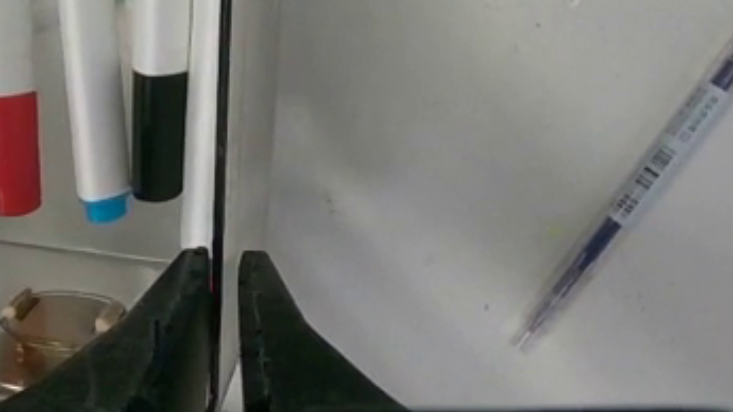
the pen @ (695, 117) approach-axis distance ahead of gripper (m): 0.088
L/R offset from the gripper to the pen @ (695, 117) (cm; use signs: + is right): +13.7
